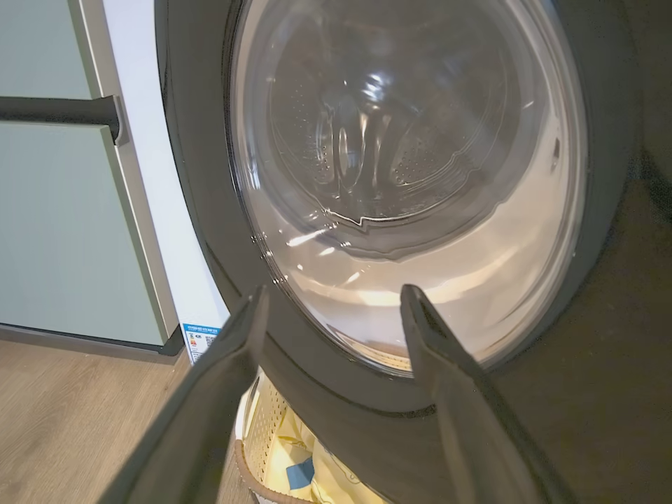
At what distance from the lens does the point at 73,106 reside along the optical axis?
0.381 meters

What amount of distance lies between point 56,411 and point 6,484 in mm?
124

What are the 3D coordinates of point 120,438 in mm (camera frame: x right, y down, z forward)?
(-360, 313, 568)

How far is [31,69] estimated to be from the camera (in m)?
0.355

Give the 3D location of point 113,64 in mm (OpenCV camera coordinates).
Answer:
(-247, -208, 366)

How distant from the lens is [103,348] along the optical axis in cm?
70.3

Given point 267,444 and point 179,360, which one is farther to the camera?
point 179,360

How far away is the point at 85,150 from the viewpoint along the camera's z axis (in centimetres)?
40.3

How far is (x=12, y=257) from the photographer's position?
518mm

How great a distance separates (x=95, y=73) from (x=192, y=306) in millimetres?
337

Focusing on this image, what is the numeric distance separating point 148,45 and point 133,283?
342mm

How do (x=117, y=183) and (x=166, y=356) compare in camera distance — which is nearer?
(x=117, y=183)

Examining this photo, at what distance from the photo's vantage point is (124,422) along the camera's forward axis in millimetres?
586

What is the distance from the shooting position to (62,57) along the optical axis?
1.135 ft

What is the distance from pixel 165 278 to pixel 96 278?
113 millimetres

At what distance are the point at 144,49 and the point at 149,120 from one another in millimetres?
73

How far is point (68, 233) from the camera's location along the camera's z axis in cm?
47.8

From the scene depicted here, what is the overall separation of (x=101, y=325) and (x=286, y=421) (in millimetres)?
362

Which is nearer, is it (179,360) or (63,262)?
(63,262)

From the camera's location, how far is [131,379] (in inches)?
25.77

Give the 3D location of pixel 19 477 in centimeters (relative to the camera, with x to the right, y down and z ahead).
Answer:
(-48.7, 34.8, 50.1)
